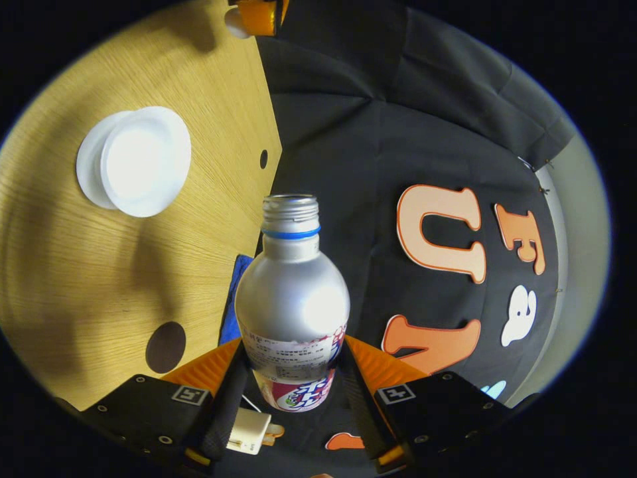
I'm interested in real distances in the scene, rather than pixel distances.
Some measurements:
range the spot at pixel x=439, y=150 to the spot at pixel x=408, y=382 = 62.4 cm
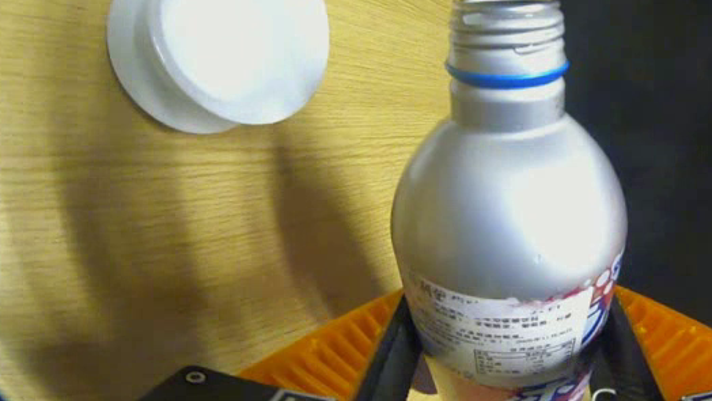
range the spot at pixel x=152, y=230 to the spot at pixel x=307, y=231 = 8.9 cm
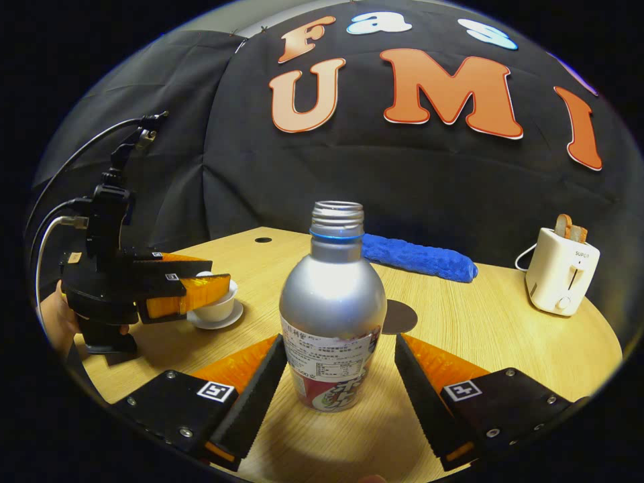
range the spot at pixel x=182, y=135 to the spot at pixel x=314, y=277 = 91.8 cm
